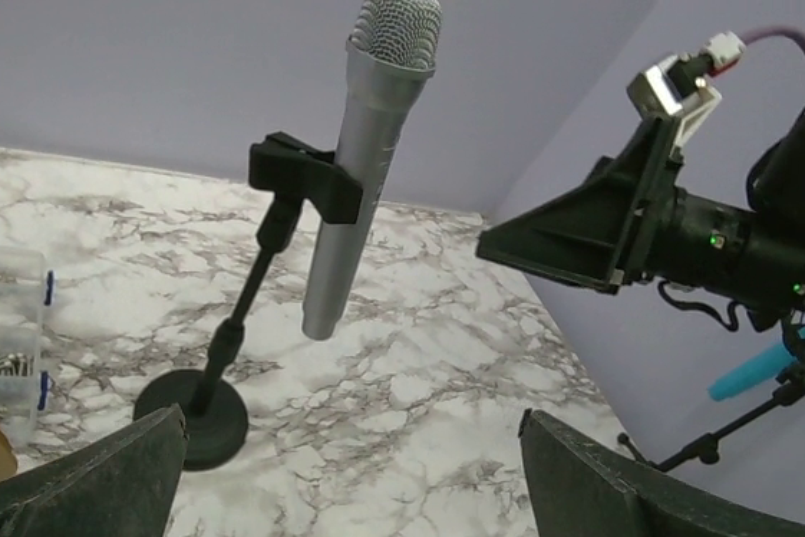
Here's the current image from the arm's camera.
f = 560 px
[request] Depth to the mic at <392, 43>, please.
[reply] 11.0 inches
[request] am I lined up on the mic at <392, 43> to within 2 inches
Answer yes or no.
[reply] yes
[request] What's the spacing between the jaw tips and the stand at <293, 171>?
[reply] 9.5 inches
